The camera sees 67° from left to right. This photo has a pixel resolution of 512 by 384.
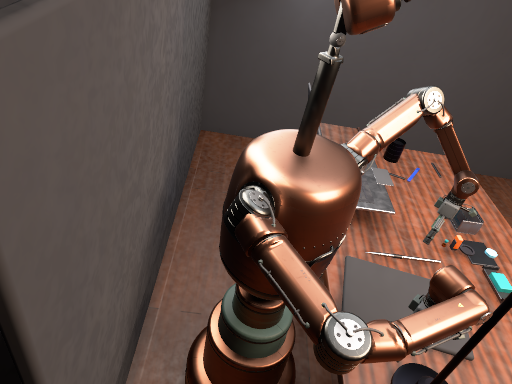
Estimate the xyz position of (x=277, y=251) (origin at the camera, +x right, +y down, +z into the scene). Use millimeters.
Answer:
(49, 137, 891)

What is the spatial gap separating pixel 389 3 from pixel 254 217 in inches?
21.64

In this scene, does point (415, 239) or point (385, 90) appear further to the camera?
point (385, 90)

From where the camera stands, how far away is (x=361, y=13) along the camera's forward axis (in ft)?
2.70

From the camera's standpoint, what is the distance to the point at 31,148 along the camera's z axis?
0.37 m

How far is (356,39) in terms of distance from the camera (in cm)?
327.1

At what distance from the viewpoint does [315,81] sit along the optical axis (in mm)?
982

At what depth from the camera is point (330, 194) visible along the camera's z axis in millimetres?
1019

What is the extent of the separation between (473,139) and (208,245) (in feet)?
9.40

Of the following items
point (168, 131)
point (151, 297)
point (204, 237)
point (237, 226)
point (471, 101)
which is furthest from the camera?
point (471, 101)

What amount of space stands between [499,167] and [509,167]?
3.97 inches

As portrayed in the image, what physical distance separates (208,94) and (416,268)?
254.3 cm

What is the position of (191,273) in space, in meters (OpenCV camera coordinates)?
(-0.401, 0.507, 2.412)

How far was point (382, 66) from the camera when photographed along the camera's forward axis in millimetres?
3402

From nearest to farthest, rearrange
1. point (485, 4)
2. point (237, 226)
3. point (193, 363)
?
1. point (237, 226)
2. point (193, 363)
3. point (485, 4)

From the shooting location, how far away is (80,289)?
56.6cm

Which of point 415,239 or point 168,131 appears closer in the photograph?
point 168,131

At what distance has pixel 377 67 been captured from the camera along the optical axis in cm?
340.9

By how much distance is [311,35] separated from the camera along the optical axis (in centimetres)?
326.1

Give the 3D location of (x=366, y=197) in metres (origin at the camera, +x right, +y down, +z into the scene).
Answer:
(0.527, 0.026, 1.852)

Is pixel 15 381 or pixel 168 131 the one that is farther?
pixel 168 131

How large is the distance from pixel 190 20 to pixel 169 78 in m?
1.33

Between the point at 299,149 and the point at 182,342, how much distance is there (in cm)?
141.0
